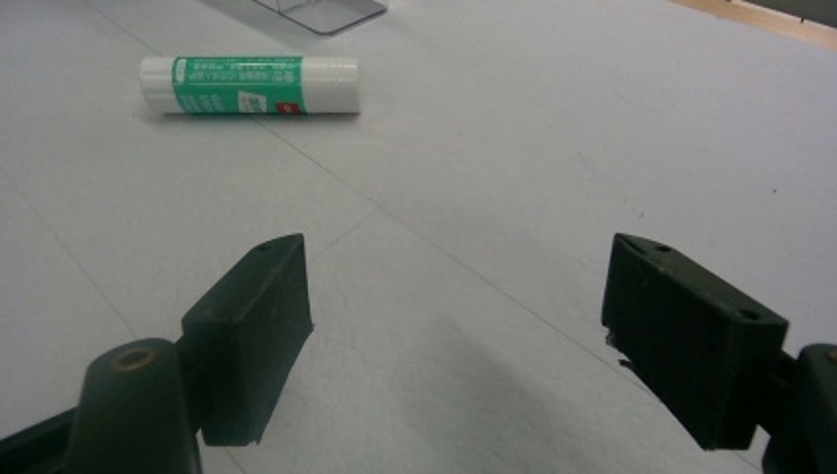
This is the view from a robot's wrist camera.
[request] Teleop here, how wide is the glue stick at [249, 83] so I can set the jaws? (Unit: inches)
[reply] 1.0
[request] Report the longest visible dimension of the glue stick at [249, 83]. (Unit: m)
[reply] 0.096
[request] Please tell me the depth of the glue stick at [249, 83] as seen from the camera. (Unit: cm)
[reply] 19.1
